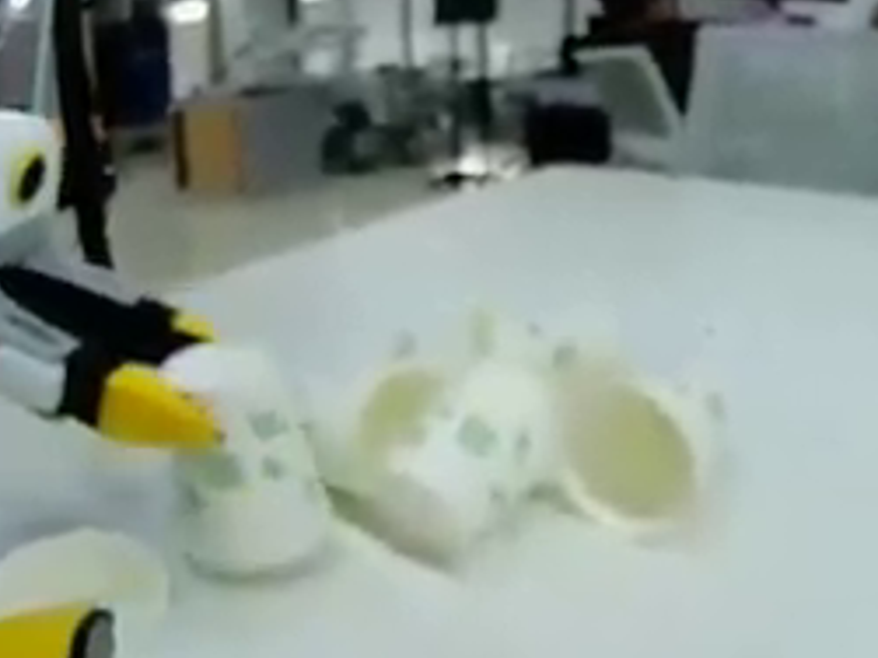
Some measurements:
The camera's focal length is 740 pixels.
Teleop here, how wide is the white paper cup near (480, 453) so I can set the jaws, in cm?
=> approx. 5.7 centimeters
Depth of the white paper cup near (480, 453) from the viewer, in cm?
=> approx. 31.6 centimeters
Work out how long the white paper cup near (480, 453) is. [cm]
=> approx. 10.2 centimeters
